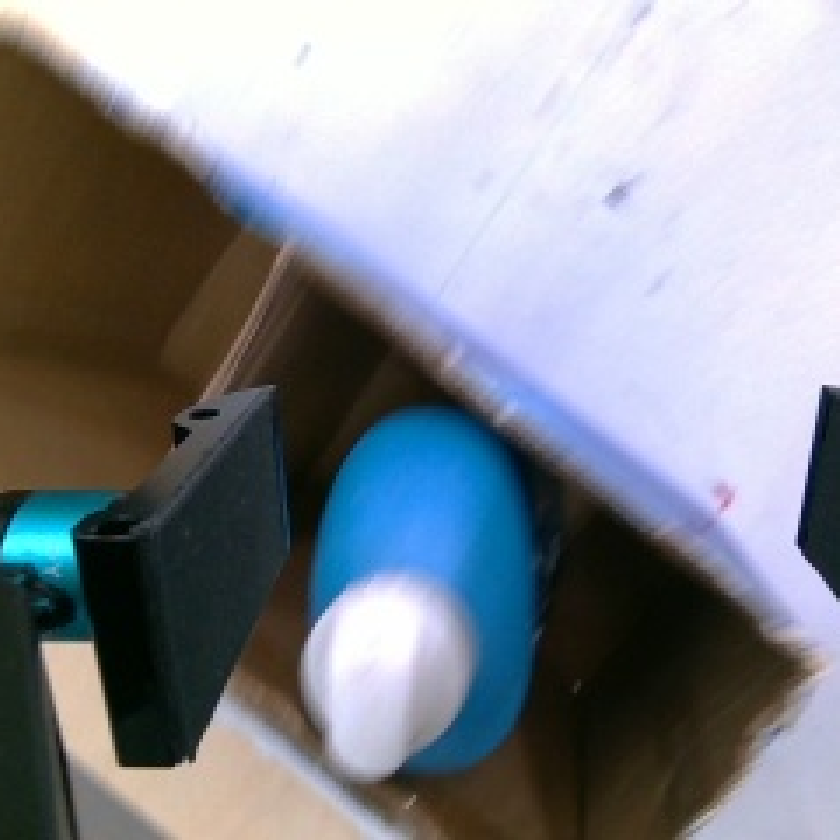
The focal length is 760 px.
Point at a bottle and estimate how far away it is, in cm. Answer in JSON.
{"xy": [414, 663], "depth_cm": 13.6}
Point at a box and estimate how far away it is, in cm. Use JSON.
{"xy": [64, 299], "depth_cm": 27.2}
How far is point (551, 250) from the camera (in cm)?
32.9
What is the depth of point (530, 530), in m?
0.18
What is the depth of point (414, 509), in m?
0.16
